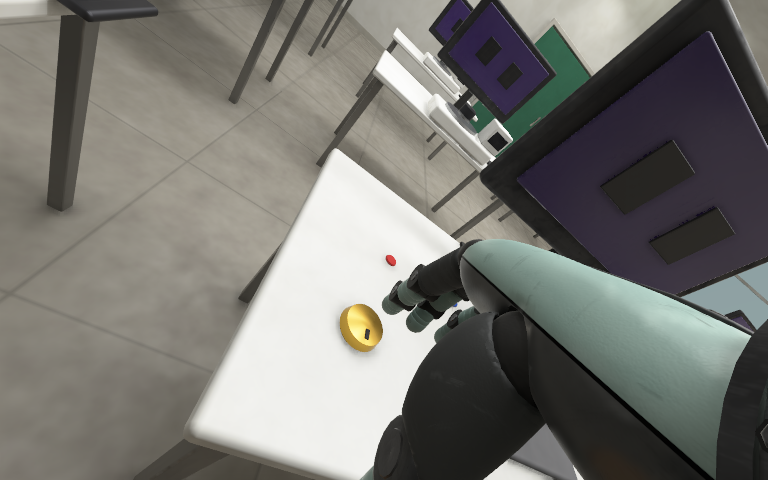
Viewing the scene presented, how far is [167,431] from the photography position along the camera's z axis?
834mm

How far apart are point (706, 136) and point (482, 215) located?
5.523 feet

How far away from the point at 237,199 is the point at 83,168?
0.53 meters

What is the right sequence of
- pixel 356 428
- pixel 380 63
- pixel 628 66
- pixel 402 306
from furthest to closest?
pixel 380 63
pixel 628 66
pixel 356 428
pixel 402 306

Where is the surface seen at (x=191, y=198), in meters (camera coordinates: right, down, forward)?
(-0.830, -0.179, 1.308)

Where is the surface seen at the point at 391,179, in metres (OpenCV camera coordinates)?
(0.069, -0.557, 2.794)

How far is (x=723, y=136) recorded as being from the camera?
0.58 meters

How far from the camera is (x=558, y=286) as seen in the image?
0.223 feet

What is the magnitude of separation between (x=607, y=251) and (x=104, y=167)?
169.0 cm

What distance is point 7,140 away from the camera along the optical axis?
987 millimetres

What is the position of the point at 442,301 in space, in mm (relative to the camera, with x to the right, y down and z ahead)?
(36, 37, 185)

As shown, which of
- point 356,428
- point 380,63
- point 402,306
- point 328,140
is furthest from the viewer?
point 328,140

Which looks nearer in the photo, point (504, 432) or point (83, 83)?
point (504, 432)

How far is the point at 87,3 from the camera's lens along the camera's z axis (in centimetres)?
50.2

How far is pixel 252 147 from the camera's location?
176.9cm

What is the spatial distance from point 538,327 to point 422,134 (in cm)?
468.9

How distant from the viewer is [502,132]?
1.88 meters

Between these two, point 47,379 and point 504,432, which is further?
point 47,379

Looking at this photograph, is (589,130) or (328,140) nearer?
(589,130)

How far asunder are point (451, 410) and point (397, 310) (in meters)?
0.12

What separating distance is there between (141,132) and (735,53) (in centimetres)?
186.0

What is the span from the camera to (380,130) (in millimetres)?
3370

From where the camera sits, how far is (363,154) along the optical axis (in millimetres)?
2712
